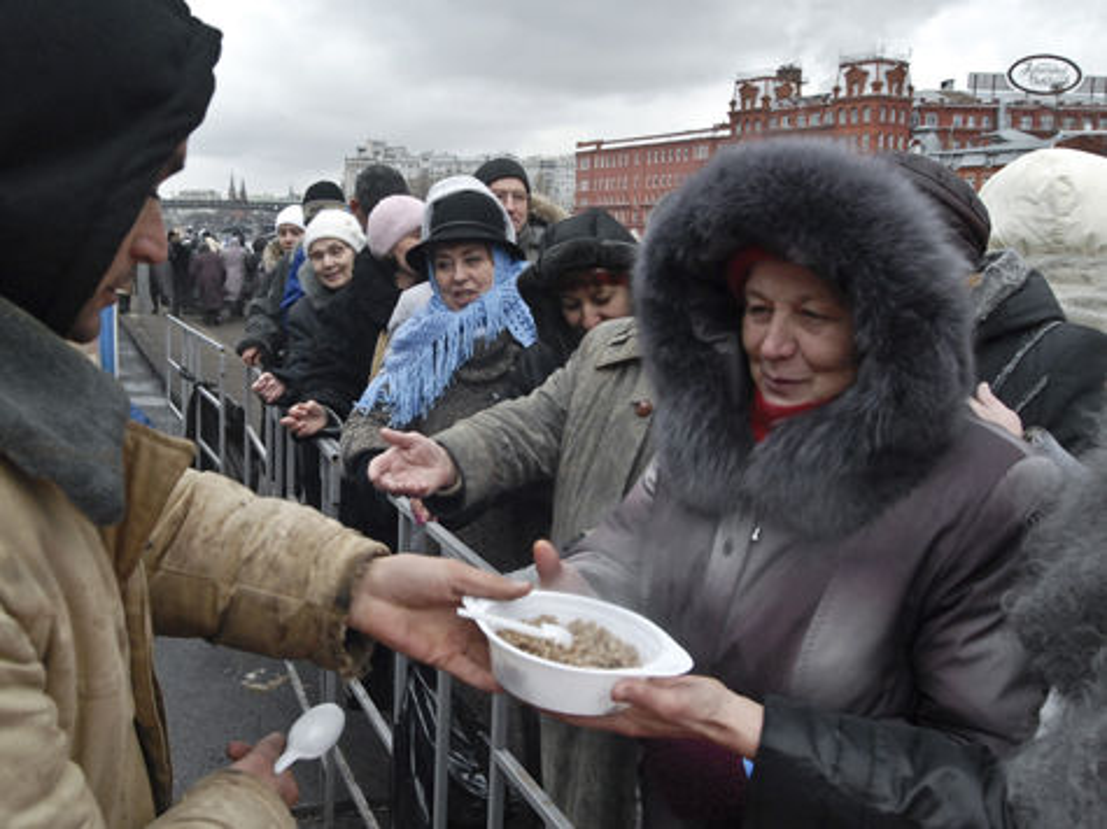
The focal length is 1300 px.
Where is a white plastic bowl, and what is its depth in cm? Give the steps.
Pixel: (574, 678)
Endpoints: (490, 646), (691, 662)
Apparent size = √((691 − 490)² + (662 − 646)²) = 202 px
True size ≈ 18.6 cm
Distance = focal length × true size ÷ apparent size = 1300 × 18.6 ÷ 202 = 119.7 cm
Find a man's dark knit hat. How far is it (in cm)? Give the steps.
Pixel: (949, 201)
Endpoints: (910, 154), (986, 248)
Apparent size = √((986 − 910)² + (248 − 154)²) = 121 px
True size ≈ 16.1 cm
Distance = focal length × true size ÷ apparent size = 1300 × 16.1 ÷ 121 = 173.0 cm
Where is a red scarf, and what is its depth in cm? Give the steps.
Pixel: (772, 413)
Endpoints: (751, 420), (826, 401)
Apparent size = √((826 − 751)² + (420 − 401)²) = 77 px
True size ≈ 8.4 cm
Distance = focal length × true size ÷ apparent size = 1300 × 8.4 ÷ 77 = 141.8 cm
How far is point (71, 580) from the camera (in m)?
1.010
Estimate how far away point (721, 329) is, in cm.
150.6
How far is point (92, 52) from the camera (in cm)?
97.7
